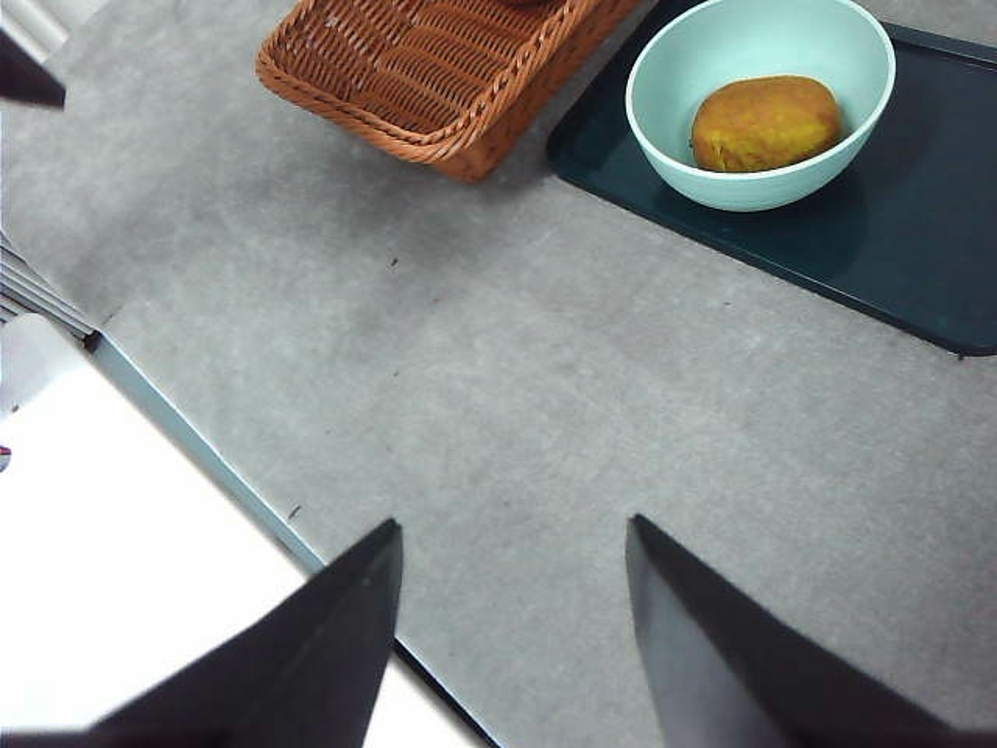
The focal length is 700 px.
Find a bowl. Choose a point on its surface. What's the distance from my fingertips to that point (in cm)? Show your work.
Where the fingertips would meet: pixel (516, 540), depth ≈ 12.3 cm
Bowl: pixel (722, 42), depth ≈ 37.5 cm
Ahead = object depth - fingertip depth = 37.5 - 12.3 = 25.2 cm
Right of the fingertips ≈ 11.1 cm
Down from the fingertips ≈ -20.5 cm
Distance = sqrt(ahead^2 + right^2 + down^2) = sqrt(25.2^2 + 11.1^2 + (-20.5)^2) = 34.3 cm
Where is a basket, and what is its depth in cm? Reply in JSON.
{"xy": [444, 81], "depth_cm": 47.3}
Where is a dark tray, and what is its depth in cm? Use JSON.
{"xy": [894, 240], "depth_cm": 33.7}
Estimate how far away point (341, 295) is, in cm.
43.3
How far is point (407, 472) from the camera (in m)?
0.367
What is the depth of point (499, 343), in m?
0.383
